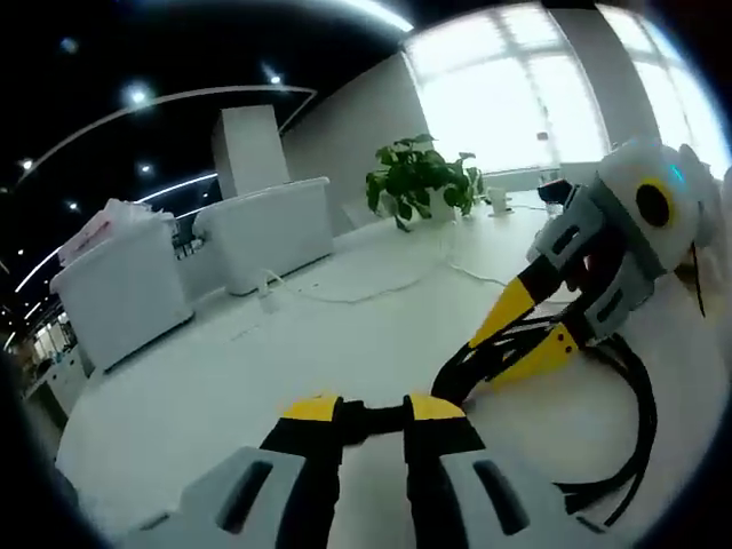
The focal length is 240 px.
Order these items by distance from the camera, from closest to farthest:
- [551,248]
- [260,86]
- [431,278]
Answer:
[551,248]
[431,278]
[260,86]

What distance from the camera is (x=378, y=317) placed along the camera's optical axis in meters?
0.283

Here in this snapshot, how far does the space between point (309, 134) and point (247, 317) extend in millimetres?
3895

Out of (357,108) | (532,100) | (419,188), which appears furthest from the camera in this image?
(357,108)

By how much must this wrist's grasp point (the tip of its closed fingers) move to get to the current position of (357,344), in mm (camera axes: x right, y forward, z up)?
(-15, 113, -16)

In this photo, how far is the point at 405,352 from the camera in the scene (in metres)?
0.205

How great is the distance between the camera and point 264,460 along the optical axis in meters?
0.048

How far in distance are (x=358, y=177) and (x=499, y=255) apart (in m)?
3.020

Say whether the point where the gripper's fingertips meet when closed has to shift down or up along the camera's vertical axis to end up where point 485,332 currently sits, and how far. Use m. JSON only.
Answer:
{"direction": "up", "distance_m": 0.020}

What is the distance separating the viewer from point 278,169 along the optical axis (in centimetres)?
264.7

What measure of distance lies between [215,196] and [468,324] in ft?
18.985

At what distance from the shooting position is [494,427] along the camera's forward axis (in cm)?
10.7

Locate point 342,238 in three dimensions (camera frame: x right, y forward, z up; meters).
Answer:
(-0.143, 1.072, 0.181)

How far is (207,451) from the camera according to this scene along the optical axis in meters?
0.120

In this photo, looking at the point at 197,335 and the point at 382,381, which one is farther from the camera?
the point at 197,335

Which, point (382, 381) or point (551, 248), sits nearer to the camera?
point (551, 248)

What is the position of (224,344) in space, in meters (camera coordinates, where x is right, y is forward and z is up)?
(-0.231, 0.312, -0.102)

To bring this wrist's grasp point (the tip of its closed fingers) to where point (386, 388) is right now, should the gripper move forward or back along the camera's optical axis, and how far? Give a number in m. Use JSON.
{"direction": "forward", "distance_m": 0.044}

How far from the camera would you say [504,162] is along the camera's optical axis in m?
1.857

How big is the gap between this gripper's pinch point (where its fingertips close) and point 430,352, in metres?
0.087

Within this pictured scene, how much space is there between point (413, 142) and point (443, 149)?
1802 millimetres

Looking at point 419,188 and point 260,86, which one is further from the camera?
point 260,86

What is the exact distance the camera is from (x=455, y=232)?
1.974ft

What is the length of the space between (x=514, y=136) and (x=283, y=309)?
2.375 meters

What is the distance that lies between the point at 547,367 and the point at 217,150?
3.559 m

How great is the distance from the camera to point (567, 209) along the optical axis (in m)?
0.111

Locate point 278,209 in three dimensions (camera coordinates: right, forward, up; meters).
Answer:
(-0.256, 0.591, 0.184)
